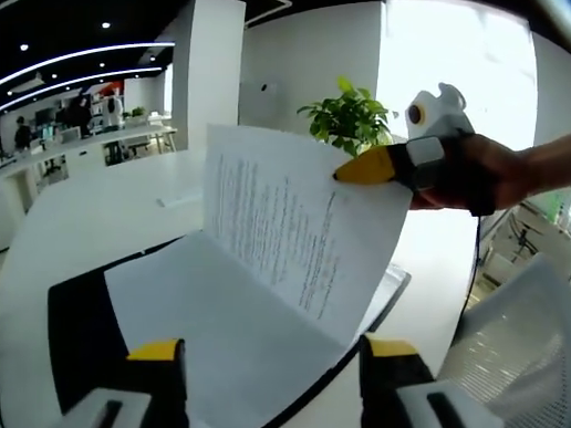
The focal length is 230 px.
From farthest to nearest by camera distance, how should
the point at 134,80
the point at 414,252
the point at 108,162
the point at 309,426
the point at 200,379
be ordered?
the point at 134,80, the point at 108,162, the point at 414,252, the point at 200,379, the point at 309,426

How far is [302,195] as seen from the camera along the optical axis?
0.749 ft

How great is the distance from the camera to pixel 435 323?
24.2 cm

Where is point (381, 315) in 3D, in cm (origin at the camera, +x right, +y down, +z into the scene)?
(12.2, 12.4, 25.5)

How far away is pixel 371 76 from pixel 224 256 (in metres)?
2.71

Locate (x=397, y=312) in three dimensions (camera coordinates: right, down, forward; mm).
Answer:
(151, 126, 263)

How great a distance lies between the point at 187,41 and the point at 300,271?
121.47 inches

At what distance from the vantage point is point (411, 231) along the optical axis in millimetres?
476

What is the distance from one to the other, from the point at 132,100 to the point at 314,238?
7412 mm

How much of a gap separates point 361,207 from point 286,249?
0.320 ft

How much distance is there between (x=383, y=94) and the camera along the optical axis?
218.7 cm

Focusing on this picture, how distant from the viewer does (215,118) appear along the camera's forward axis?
2.74 meters

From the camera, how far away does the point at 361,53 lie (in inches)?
85.05

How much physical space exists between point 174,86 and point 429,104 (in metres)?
3.24

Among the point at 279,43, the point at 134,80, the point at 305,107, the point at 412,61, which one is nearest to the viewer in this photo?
the point at 305,107

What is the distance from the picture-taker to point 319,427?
0.436 ft

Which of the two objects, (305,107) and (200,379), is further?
(305,107)

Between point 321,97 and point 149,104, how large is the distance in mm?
5600

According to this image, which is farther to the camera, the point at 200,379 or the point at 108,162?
the point at 108,162

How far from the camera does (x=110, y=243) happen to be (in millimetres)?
330

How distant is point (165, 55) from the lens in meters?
4.86

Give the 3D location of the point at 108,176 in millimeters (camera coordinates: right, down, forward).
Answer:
(-641, -154, 670)
